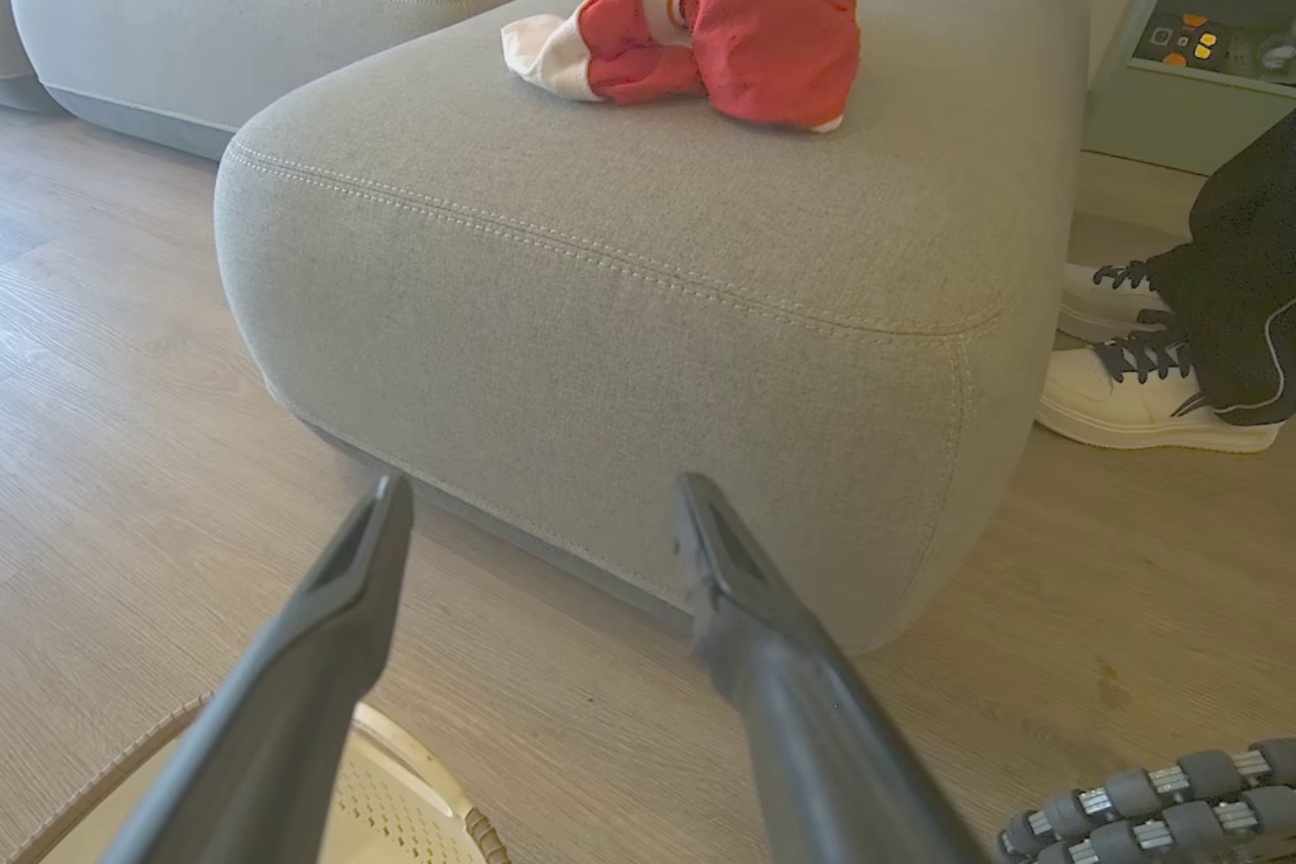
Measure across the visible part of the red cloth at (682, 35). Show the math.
Actual size ≈ 15.1 cm
Edge pixels: (583, 35), (859, 35)
Apparent size = 859 − 583 = 276 px
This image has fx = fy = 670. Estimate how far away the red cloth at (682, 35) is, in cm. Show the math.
Distance from the camera = focal length × actual size / apparent size = 670 × 15.1 / 276 = 36.7 cm
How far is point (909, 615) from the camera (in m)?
0.395
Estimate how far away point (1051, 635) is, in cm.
55.3
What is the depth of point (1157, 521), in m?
0.635
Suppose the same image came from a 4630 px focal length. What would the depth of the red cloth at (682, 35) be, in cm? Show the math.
Distance from the camera = focal length × actual size / apparent size = 4630 × 15.1 / 276 = 253.3 cm
